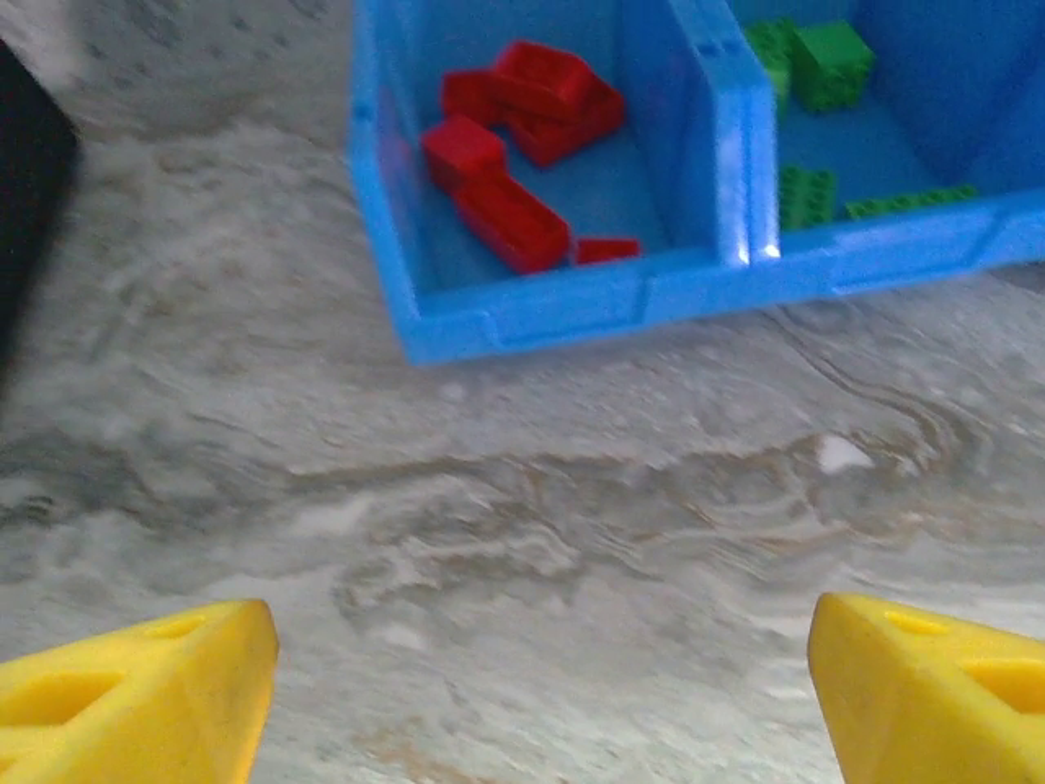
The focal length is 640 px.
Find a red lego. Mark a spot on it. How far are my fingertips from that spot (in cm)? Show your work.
Where the fingertips would meet: at (539, 634), depth ≈ 9.3 cm
Red lego: at (462, 151), depth ≈ 35.8 cm
Ahead = object depth − fingertip depth = 35.8 − 9.3 = 26.5 cm
Right of the fingertips ≈ -3.9 cm
Down from the fingertips ≈ -17.0 cm
Total distance = √(ahead² + right² + down²) = √(26.5² + (-3.9)² + (-17.0)²) = 31.7 cm
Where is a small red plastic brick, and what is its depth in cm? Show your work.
Position in the image: (502, 213)
Edges: (488, 247), (535, 197)
Apparent size = √((535 − 488)² + (247 − 197)²) = 69 px
Actual size ≈ 3.6 cm
Distance = focal length × actual size ÷ apparent size = 640 × 3.6 ÷ 69 = 33.4 cm
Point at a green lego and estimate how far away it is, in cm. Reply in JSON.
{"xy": [833, 57], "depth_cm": 36.7}
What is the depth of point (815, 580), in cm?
25.3
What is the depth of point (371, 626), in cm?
26.2
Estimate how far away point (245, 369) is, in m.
0.338
